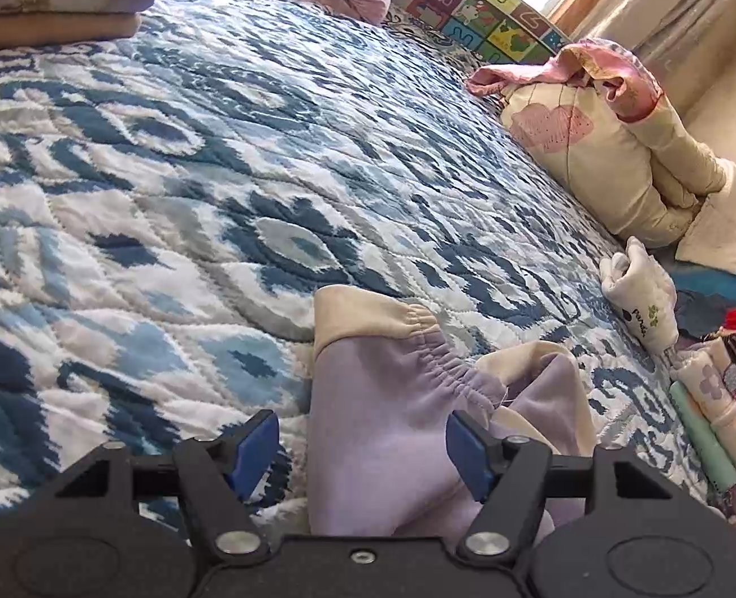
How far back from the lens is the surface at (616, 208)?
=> around 86.6 centimeters
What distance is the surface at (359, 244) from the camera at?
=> around 29.8 centimeters
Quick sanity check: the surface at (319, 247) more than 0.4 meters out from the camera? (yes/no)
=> no
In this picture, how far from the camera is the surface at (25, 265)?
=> around 15.1 centimeters
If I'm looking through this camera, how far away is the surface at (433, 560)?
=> around 5.5 centimeters
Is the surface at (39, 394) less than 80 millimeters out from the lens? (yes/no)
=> no
